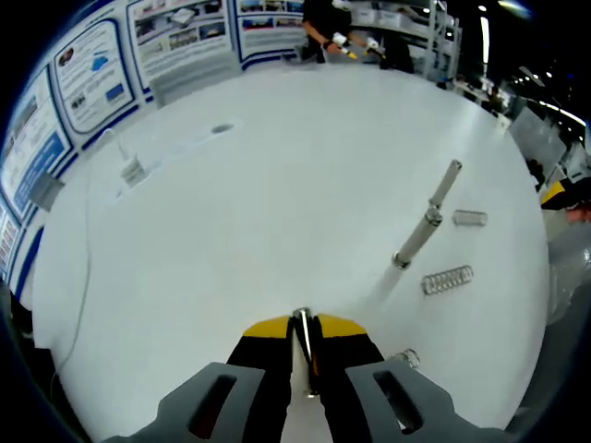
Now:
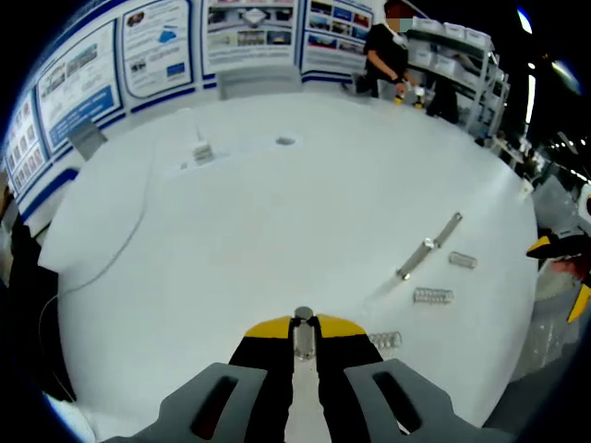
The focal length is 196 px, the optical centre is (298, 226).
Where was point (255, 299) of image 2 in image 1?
[211, 346]
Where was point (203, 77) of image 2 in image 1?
[143, 91]
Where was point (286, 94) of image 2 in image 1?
[226, 82]
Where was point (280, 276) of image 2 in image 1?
[234, 308]
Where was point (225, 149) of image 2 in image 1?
[158, 158]
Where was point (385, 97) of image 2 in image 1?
[333, 61]
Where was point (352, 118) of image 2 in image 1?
[299, 86]
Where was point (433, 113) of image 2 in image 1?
[387, 66]
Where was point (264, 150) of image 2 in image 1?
[200, 145]
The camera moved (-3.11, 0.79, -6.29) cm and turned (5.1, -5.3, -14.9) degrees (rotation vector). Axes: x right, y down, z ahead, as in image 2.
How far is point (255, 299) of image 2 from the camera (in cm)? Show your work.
In image 1: (211, 346)
Lens distortion: too large to triangulate
Estimated depth: about 17.0 cm
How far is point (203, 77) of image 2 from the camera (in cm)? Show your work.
In image 1: (143, 91)
Lens distortion: too large to triangulate
Estimated depth: about 127.2 cm
